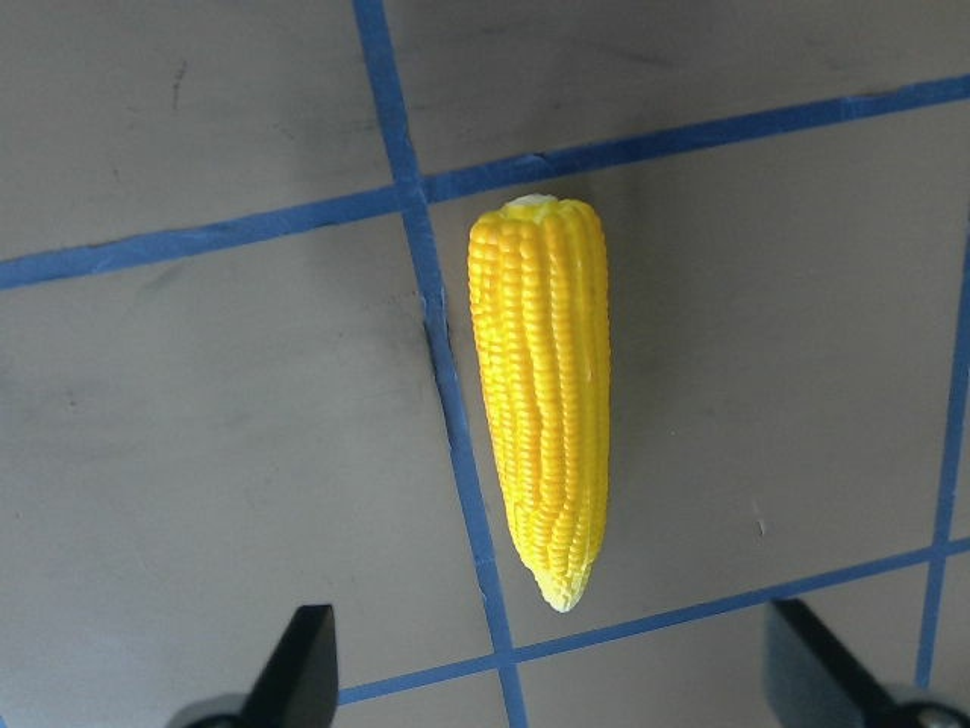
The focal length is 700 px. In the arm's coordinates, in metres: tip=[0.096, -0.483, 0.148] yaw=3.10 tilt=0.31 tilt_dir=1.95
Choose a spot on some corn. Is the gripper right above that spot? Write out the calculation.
Corn: at (537, 251)
Where the gripper would land: (472, 373)
Error right in the picture ≈ 0.017 m
Error up in the picture ≈ 0.062 m
Picture right, in the arm's axes = (cos(yaw), sin(yaw)) = (cos(3.10), sin(3.10)) = (-0.999, 0.042)
Picture up, in the arm's axes = (-sin(yaw), cos(yaw)) = (-0.042, -0.999)
Move = error right · picture right + error up · picture up = 0.017 · (-0.999, 0.042) + 0.062 · (-0.042, -0.999) = (-0.020, -0.061) m
Target = tip + move = (0.096, -0.483) + (-0.020, -0.061) = (0.076, -0.544) m
Length of the move = √((-0.020)² + (-0.061)²) = 0.064 m
Lined up (within 0.02 m)? 0.064 ≥ 0.02, so no
